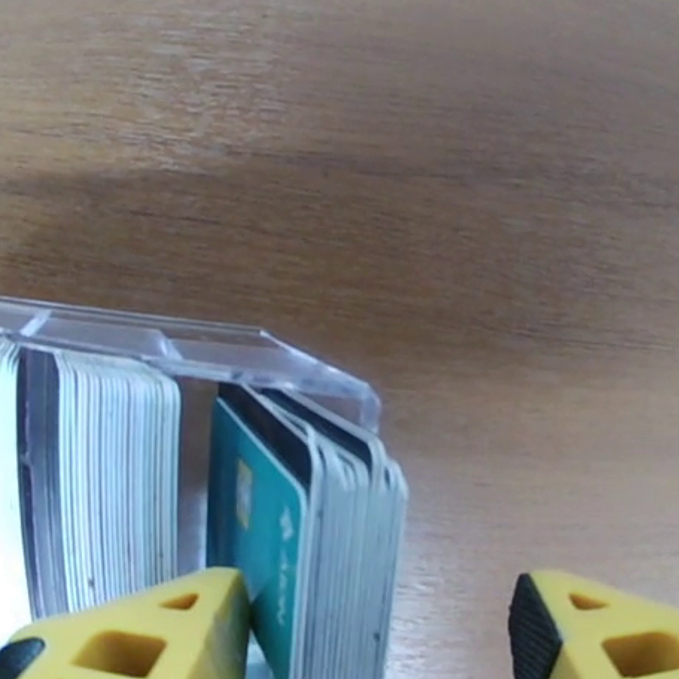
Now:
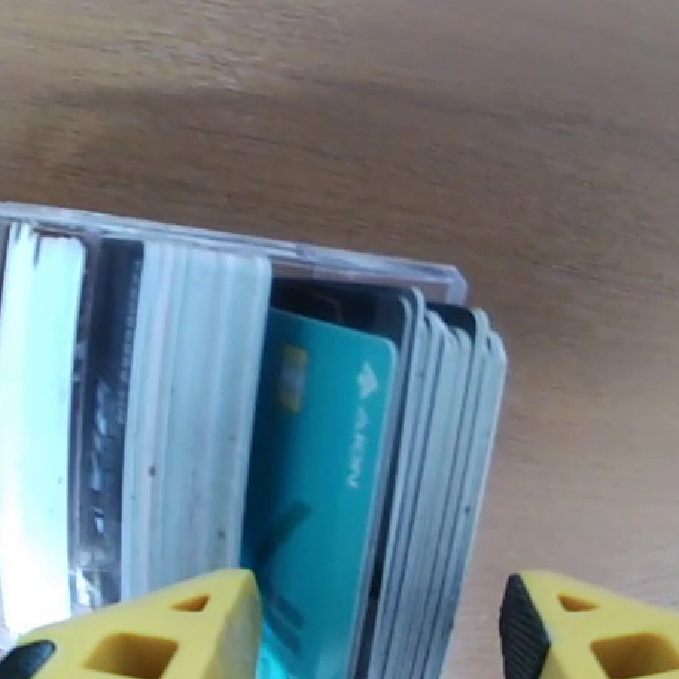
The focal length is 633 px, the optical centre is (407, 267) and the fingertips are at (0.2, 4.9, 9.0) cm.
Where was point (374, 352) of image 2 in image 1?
[290, 492]
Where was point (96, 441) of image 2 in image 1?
[48, 543]
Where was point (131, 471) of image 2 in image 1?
[73, 582]
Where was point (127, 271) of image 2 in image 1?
[51, 395]
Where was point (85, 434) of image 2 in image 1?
[38, 538]
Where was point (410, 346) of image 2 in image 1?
[312, 487]
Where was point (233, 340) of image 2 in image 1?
[149, 467]
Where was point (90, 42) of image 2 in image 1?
[30, 127]
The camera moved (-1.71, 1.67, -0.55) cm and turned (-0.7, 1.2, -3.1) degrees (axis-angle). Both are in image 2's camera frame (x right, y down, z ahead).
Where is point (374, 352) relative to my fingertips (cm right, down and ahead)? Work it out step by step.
Match in image 1: (290, 492)
Lens distortion: small
With the camera's turn undone = (290, 492) rotated by (0.7, -1.2, 3.1) degrees = (265, 477)
Shift in y = 477 - 352 = 125 px
Pixels from centre = 477 - 267 = 210 px
Depth = (focal length * move down - pixels from centre * move ahead) / shift = (633 * 1.67 - 210 * (-0.55)) / 125 = (1057.11 - (-115.5)) / 125 = 1172.61 / 125 = 9.4 cm
Right of the camera = (x - centre x) * depth / focal length = (374 - 407) * 9.4 / 633 = -0.5 cm
Down from the camera = (y - centre y) * depth / focal length = (352 - 267) * 9.4 / 633 = 1.3 cm
From the fingertips = (right, down, depth) - fingertips = (-0.5, 1.3, 9.4) - (0.2, 4.9, 9.0) = (-0.7, -3.6, 0.4) cm
Between the fingers? no
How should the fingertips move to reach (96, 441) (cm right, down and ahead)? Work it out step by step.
Match in image 1: (48, 543)
Lens distortion: too large to triangulate
Depth by eye ≈ 10.1 cm
Right of the camera ≈ -5.7 cm
Down from the camera ≈ 3.2 cm
From the fingertips = (right, down, depth) - fingertips = (-5.7, 3.2, 10.1) - (0.2, 4.9, 9.0) = (-5.9, -1.7, 1.1) cm
Between the fingers? no
